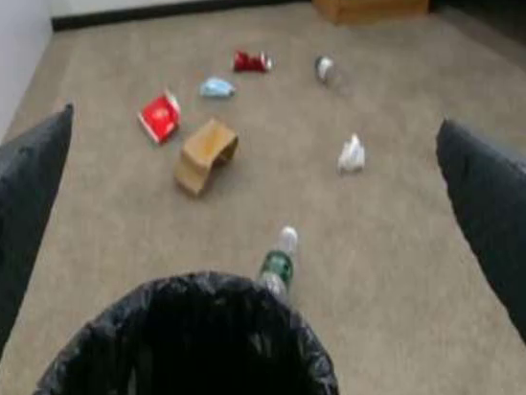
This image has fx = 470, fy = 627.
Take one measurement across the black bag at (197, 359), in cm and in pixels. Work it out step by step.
Actual span ~ 23.2 cm
Opposite edges: (48, 369), (326, 352)
Span in the image = sqrt((326 - 48)**2 + (369 - 352)**2) = 279 px
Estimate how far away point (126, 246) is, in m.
0.954
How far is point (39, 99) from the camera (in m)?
1.519
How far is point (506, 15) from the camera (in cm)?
186.1
